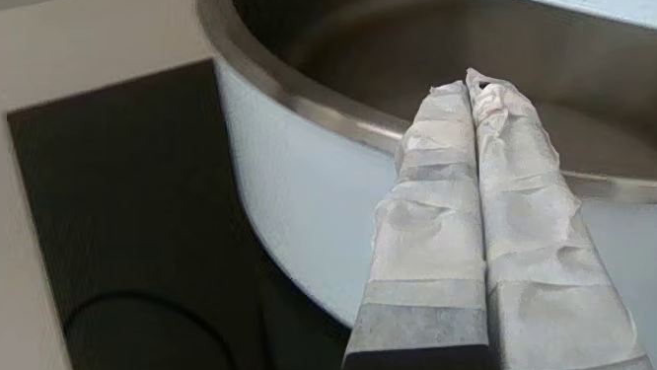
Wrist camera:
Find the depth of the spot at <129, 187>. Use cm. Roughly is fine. 35cm
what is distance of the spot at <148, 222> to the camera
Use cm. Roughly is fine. 33cm
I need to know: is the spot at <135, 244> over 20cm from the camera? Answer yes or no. yes
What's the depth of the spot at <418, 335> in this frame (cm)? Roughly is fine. 8cm
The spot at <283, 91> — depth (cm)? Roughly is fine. 20cm
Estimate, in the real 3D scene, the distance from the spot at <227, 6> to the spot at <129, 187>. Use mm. 134mm
